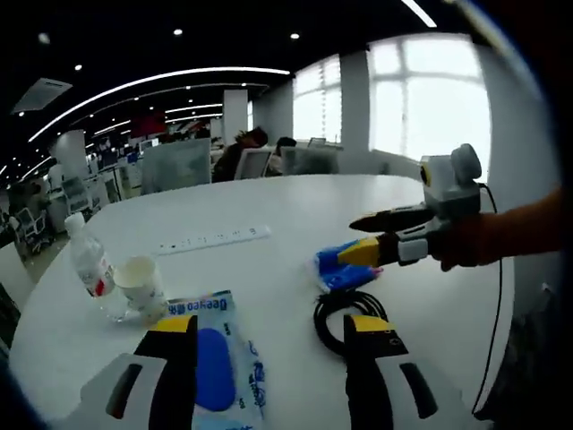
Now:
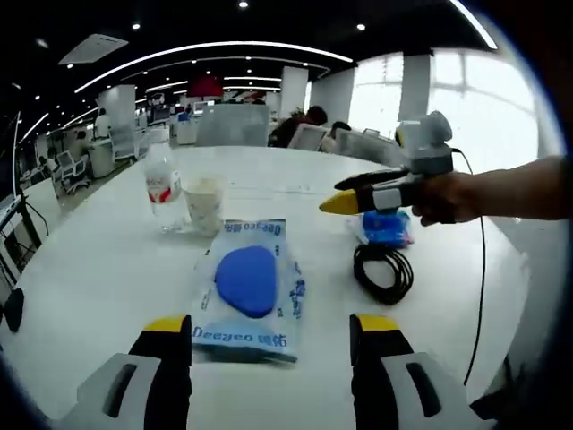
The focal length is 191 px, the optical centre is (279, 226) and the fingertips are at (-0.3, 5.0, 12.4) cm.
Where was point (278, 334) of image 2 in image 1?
[245, 426]
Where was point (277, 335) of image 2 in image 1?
[243, 427]
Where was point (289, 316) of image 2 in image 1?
[252, 407]
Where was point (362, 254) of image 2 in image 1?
[324, 308]
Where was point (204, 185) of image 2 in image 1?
[133, 276]
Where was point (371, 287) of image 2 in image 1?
[337, 347]
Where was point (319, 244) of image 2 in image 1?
[273, 303]
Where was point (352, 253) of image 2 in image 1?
[312, 309]
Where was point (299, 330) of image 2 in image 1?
[266, 414]
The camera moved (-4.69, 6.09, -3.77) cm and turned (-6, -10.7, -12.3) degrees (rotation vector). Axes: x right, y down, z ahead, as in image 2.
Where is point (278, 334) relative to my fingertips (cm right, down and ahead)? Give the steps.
Match in image 1: (245, 426)
Lens distortion: too large to triangulate
Depth: about 16.6 cm
Right of the camera: about -0.1 cm
Down from the camera: about 10.6 cm
From the fingertips = (right, down, depth) - fingertips = (-0.1, 10.6, 16.6) - (-0.3, 5.0, 12.4) = (0.2, 5.6, 4.2) cm
Between the fingers? no
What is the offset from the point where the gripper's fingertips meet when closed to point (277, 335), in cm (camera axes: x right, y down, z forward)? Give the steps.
Match in image 1: (243, 427)
Lens distortion: too large to triangulate
Depth: about 16.5 cm
Right of the camera: about -0.3 cm
Down from the camera: about 10.6 cm
From the fingertips = (right, down, depth) - fingertips = (-0.3, 10.6, 16.5) - (-0.3, 5.0, 12.4) = (0.0, 5.6, 4.1) cm
Between the fingers? no
